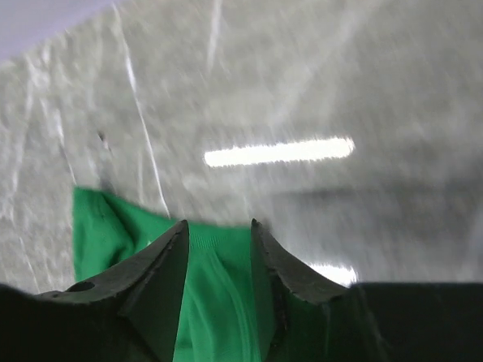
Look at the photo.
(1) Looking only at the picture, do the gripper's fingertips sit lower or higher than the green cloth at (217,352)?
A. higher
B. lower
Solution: A
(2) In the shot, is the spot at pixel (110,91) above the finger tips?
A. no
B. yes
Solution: B
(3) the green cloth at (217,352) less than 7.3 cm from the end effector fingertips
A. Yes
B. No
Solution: B
